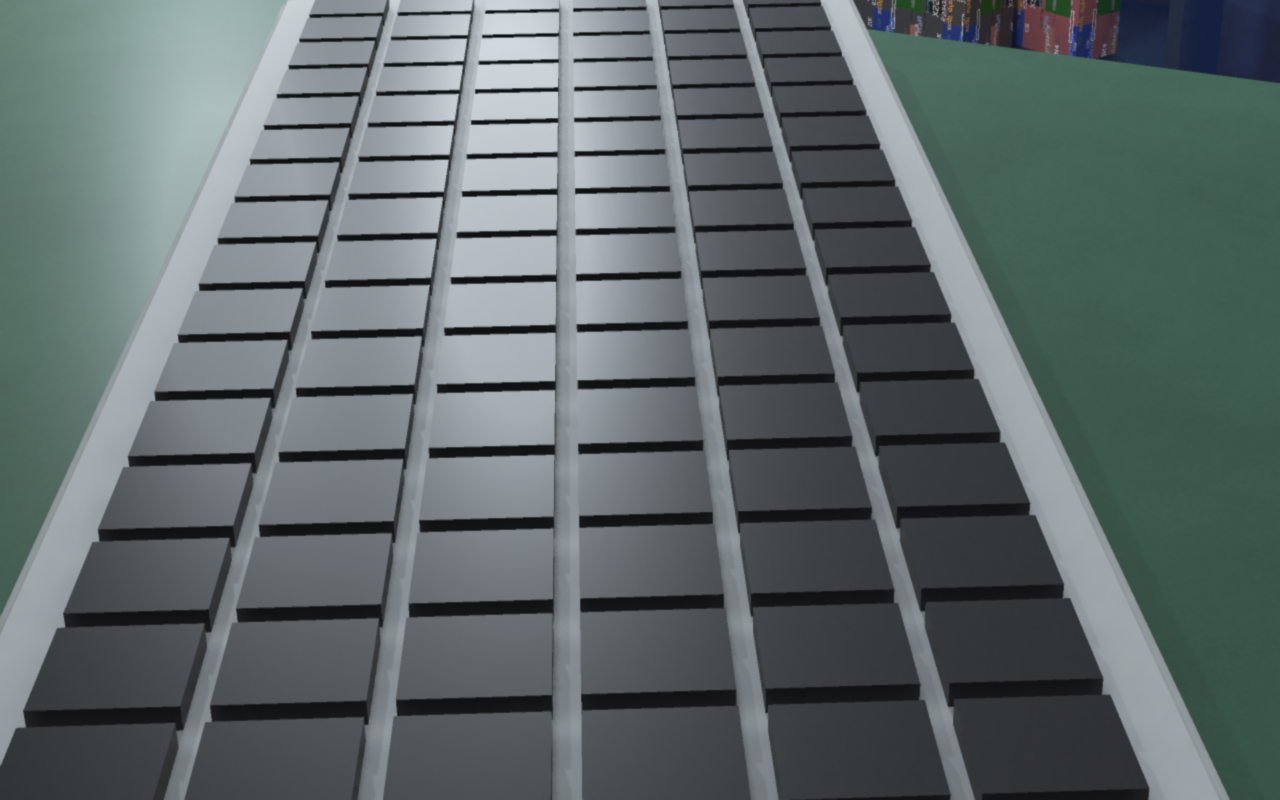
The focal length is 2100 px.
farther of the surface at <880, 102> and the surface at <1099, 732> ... the surface at <880, 102>
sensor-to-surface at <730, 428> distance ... 0.271m
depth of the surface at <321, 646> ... 0.225m
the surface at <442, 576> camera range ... 0.238m
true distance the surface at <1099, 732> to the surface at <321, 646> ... 0.082m
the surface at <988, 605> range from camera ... 0.230m
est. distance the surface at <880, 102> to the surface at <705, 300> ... 0.108m
